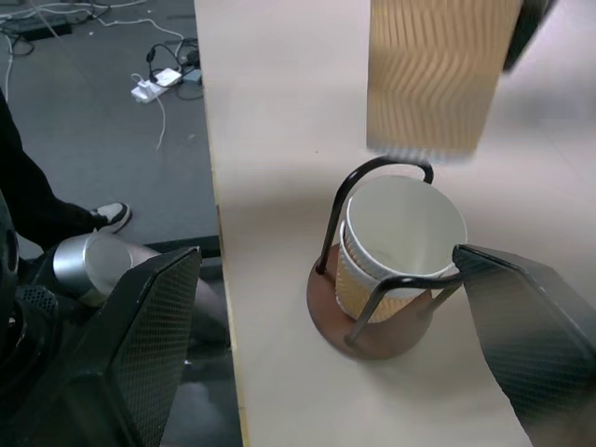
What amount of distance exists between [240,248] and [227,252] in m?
0.012

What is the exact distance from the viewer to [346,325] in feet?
0.949

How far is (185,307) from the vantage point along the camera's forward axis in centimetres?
9.0

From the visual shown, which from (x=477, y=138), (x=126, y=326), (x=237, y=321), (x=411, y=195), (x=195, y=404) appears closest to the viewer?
(x=126, y=326)

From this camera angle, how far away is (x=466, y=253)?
97 millimetres

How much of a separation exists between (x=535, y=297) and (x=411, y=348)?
0.236 meters

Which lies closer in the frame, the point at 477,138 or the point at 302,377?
the point at 477,138

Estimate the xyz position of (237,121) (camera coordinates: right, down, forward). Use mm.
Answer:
(-64, -116, 418)

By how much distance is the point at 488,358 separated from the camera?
0.278 feet

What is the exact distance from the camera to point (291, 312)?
29.8cm

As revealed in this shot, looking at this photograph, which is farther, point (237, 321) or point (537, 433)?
point (237, 321)

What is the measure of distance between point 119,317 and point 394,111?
0.152 metres

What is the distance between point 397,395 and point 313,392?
62mm

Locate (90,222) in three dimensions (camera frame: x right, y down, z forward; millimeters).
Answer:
(-565, -4, 1021)

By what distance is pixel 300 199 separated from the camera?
14.23 inches

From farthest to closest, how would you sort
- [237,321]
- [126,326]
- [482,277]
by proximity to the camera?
[237,321] > [482,277] > [126,326]

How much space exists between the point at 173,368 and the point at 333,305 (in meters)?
0.227

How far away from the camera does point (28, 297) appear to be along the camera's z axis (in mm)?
361

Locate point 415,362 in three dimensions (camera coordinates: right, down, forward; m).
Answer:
(0.094, 0.107, 0.280)

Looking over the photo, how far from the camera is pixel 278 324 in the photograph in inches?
11.51

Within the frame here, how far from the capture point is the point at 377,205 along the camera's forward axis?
0.230 meters

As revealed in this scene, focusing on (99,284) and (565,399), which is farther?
(99,284)

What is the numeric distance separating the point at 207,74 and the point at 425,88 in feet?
1.197
